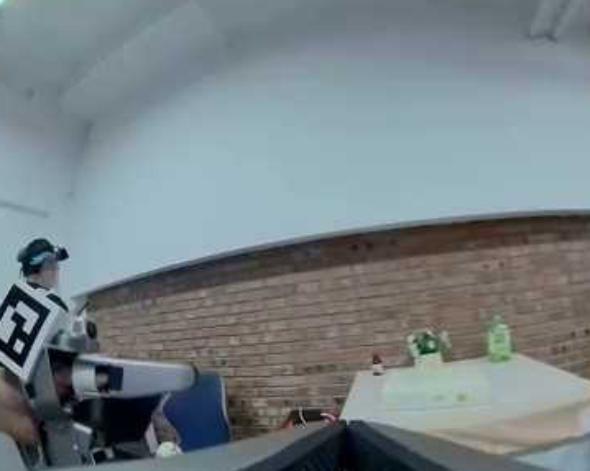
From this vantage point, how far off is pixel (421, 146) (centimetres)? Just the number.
112.2

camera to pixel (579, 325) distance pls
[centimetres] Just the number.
70.6

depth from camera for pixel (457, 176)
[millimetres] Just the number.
1024

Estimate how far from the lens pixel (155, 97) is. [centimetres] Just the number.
192.7

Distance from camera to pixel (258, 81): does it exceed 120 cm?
yes

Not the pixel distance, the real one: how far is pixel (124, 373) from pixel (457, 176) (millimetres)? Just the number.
1297

